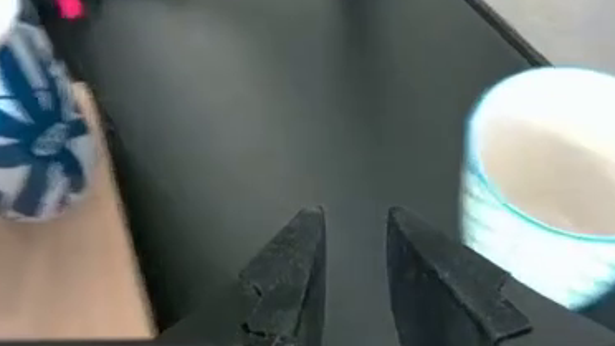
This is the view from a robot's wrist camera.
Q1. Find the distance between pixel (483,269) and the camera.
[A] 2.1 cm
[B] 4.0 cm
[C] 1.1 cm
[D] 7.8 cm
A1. D

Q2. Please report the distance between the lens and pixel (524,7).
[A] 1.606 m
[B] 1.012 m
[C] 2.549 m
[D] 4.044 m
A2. A

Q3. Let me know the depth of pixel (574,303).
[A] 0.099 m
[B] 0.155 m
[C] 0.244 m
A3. C

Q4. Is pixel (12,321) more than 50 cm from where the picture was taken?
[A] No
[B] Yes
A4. A

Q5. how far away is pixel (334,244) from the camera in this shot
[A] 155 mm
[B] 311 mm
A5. B

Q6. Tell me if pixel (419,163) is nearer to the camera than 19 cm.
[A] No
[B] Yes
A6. A

